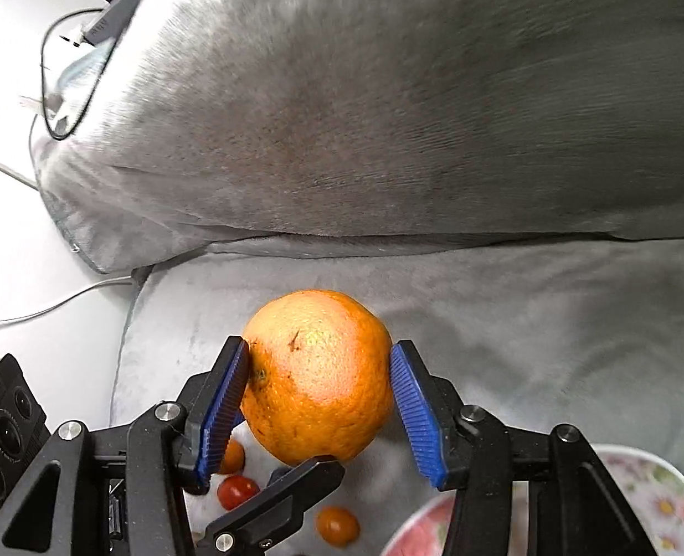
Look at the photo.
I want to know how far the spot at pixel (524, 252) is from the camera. 17.4 cm
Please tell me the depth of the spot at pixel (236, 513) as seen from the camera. 9.0 cm
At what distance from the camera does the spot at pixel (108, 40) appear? 12.5 cm
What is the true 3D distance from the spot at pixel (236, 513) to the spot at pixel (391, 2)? 15.2 cm
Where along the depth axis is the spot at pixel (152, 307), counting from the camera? 37.0 cm
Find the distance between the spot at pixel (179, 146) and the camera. 13.2 cm
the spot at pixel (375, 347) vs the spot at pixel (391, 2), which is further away the spot at pixel (375, 347)
